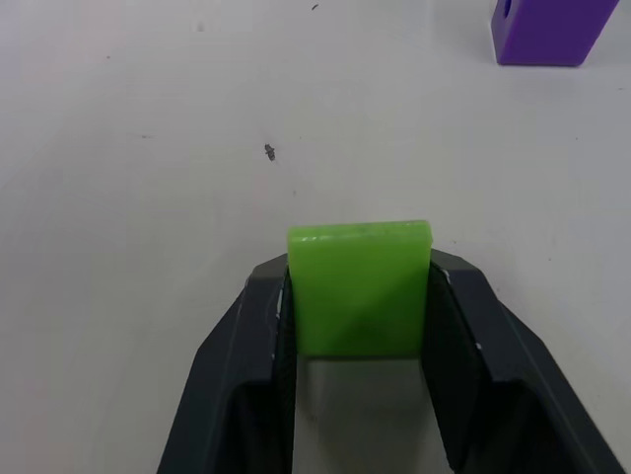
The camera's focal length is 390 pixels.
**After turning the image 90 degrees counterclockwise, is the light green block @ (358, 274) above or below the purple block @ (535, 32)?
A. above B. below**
B

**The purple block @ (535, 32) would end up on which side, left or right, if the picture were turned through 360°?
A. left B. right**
B

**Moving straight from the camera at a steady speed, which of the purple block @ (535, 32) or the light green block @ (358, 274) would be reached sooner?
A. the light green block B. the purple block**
A

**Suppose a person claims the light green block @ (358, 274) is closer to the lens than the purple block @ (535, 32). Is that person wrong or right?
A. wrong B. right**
B

